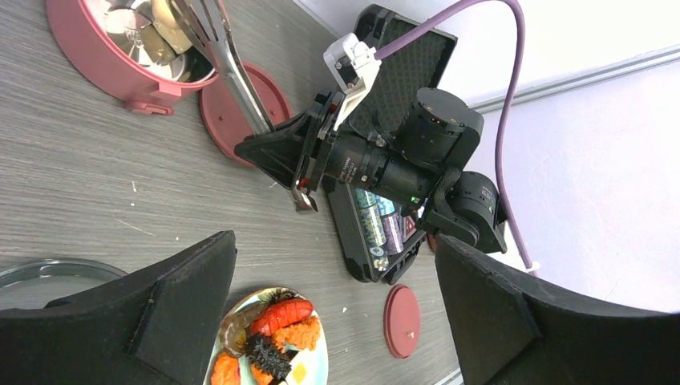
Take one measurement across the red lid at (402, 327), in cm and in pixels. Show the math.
Physical size ≈ 14.0 cm
Edges: (402, 285), (402, 358)
Size in the image = 358 - 285 = 73 px
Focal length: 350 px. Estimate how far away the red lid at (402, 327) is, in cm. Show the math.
Distance = focal length · physical size / size in the image = 350 · 14.0 / 73 = 67.1 cm
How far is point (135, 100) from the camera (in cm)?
32.9
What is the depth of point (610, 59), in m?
0.84
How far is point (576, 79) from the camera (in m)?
0.89
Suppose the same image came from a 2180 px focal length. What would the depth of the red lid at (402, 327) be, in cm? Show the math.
Distance = focal length · physical size / size in the image = 2180 · 14.0 / 73 = 418.1 cm
